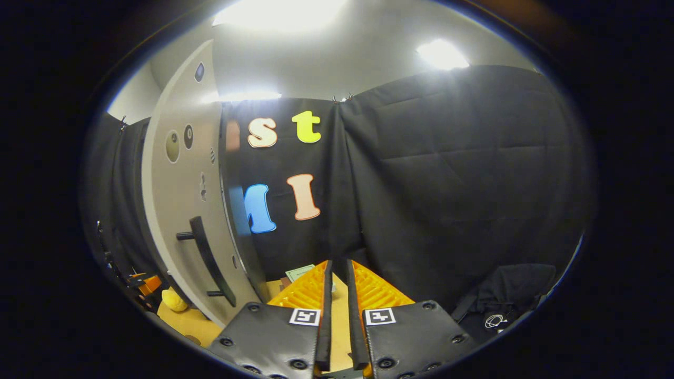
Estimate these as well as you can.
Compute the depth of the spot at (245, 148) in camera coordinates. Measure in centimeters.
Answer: around 83.8 centimeters
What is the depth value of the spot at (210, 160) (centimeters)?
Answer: around 30.0 centimeters
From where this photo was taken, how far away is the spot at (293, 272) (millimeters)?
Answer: around 755 millimeters
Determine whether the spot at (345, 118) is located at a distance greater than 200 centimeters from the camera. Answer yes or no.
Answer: no
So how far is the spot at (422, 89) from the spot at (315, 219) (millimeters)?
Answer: around 1120 millimeters
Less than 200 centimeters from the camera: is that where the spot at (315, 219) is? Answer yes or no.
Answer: yes
